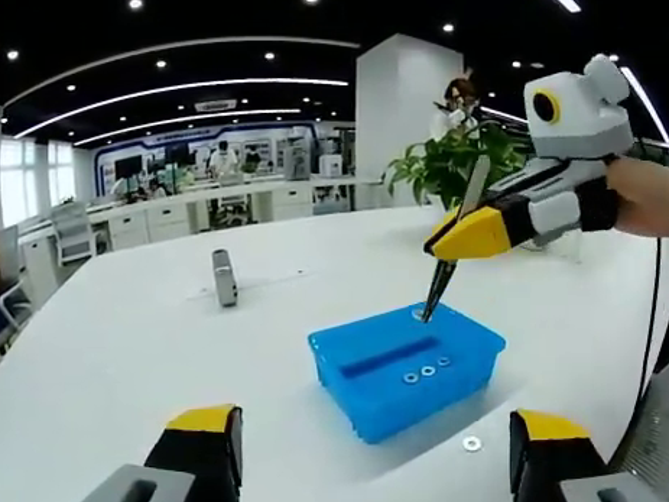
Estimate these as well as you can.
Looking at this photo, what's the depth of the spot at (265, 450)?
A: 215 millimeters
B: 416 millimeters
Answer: A
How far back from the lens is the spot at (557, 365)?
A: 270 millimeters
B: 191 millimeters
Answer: A
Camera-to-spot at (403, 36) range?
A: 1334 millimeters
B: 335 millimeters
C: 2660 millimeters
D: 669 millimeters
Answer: C
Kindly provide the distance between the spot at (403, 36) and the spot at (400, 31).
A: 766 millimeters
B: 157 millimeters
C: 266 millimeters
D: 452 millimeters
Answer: C
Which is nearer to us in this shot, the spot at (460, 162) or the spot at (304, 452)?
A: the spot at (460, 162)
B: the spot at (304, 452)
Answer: B
